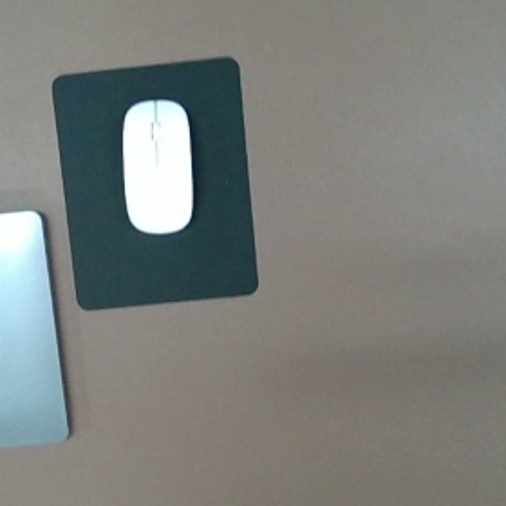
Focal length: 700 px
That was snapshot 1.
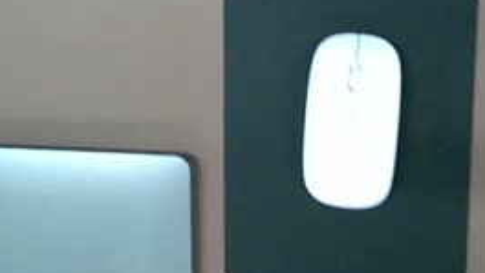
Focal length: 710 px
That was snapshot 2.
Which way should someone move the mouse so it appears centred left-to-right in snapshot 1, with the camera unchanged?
right
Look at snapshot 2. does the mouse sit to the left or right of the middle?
right
